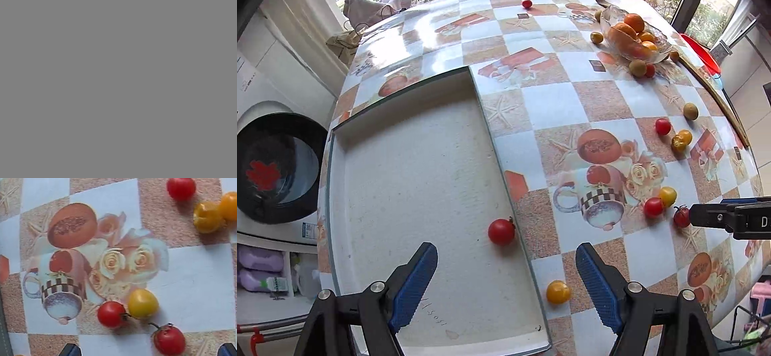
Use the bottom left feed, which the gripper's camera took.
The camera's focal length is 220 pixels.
<question>need width of the yellow tomato at pixel (142, 303)</question>
<answer>2.2 cm</answer>
<question>Guess how far the yellow tomato at pixel (142, 303) is from the lens.</question>
<answer>15.0 cm</answer>
